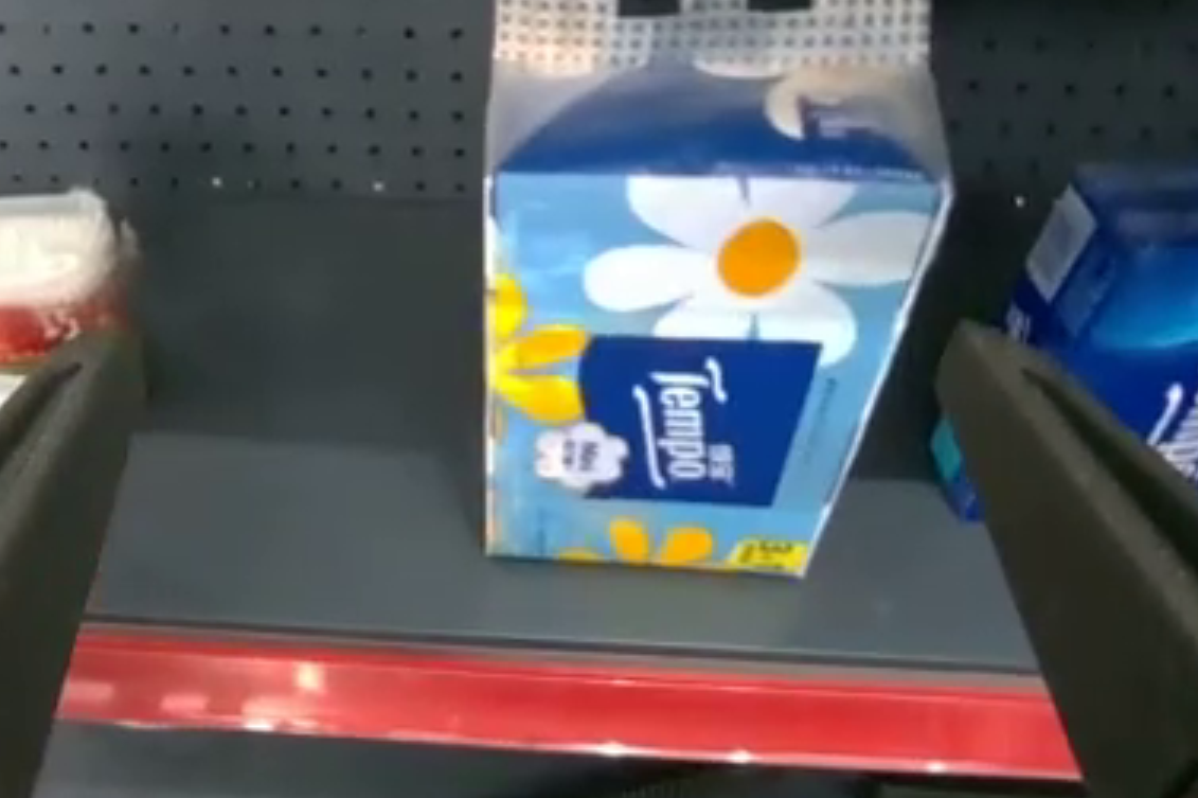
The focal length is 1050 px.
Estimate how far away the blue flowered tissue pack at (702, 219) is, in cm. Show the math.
True size ≈ 13.4 cm
Opposite edges: (487, 219), (945, 219)
Size in pixels = 945 - 487 = 458 px
Depth = focal length · true size / size in pixels = 1050 · 13.4 / 458 = 30.7 cm
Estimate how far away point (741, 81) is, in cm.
31.9
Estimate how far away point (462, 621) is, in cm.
43.0
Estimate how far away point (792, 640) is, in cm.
42.3
